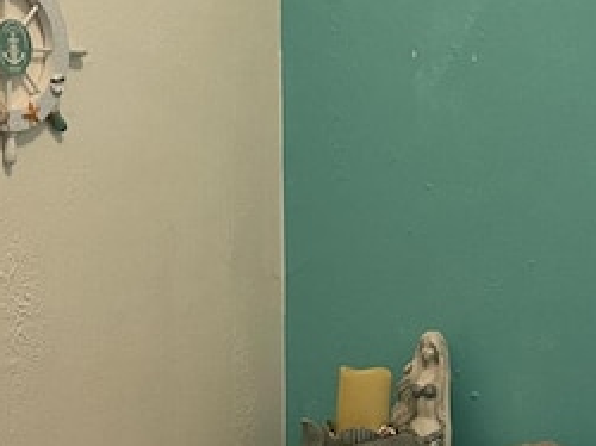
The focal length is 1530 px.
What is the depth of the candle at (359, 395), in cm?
222.9
